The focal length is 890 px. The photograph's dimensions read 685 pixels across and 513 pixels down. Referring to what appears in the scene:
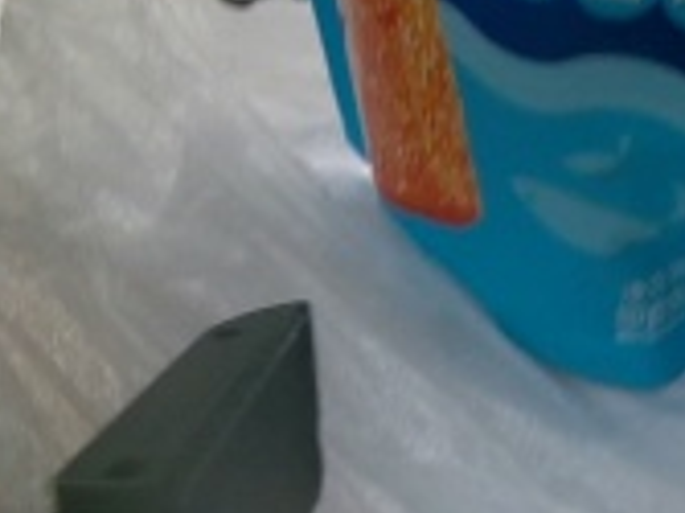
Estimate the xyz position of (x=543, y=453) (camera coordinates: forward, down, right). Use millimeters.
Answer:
(192, 44, 44)

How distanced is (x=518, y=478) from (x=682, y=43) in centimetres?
9.9

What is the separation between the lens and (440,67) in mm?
177

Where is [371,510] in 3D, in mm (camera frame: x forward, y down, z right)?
(190, 54, 6)

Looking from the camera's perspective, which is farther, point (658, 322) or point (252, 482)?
point (658, 322)

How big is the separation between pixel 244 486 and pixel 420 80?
0.123 m

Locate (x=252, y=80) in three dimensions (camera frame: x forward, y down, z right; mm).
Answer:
(354, -66, -31)

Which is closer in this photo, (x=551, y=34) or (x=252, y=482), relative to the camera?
(x=252, y=482)

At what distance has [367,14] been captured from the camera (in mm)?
189

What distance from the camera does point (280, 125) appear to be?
321mm

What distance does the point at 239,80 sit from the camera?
351 millimetres

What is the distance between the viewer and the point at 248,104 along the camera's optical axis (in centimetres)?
32.9

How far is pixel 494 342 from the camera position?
21.7cm

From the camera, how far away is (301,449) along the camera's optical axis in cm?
9.2

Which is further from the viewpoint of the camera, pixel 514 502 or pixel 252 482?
pixel 514 502

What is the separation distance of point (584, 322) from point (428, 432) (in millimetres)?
44

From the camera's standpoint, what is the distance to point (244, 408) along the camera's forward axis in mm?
77

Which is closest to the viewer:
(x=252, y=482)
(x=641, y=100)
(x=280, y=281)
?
(x=252, y=482)

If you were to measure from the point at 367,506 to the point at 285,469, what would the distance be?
109 mm

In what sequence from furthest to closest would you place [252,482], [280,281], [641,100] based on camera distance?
[280,281], [641,100], [252,482]

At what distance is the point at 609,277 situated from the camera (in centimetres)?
17.7

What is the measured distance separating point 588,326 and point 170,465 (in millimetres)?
139

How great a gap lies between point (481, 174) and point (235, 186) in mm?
119
